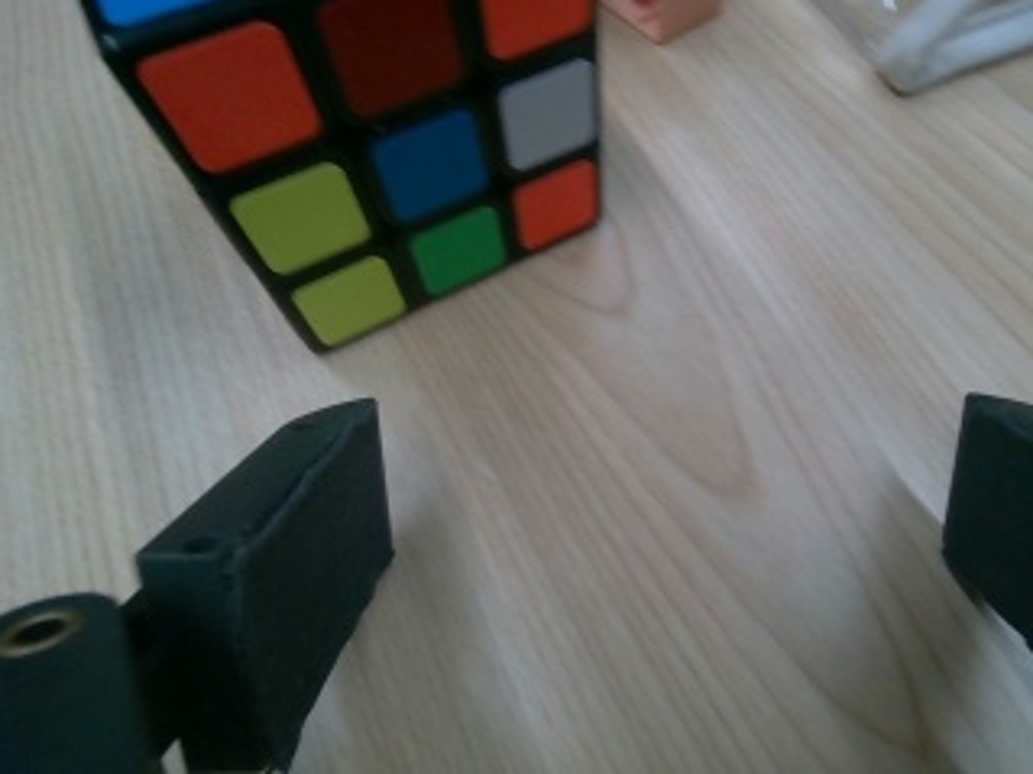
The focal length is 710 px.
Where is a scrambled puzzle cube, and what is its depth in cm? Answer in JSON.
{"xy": [374, 121], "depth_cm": 9.0}
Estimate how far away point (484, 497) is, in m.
0.107
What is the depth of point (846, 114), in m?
0.144
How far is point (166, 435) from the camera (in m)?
0.112
